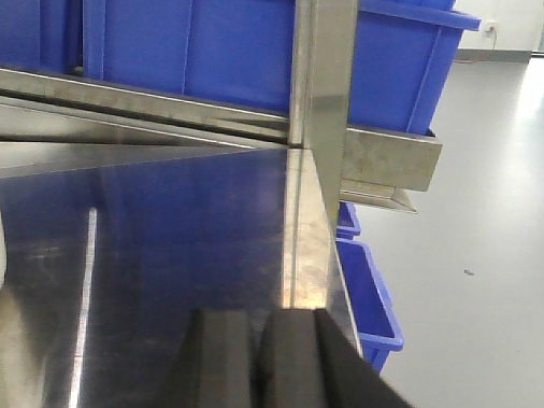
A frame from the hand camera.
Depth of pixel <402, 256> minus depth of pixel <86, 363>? About 171.7 cm.
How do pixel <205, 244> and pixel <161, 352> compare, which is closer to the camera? Pixel <161, 352>.
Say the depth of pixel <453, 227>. About 225.8 cm.
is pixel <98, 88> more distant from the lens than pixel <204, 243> Yes.
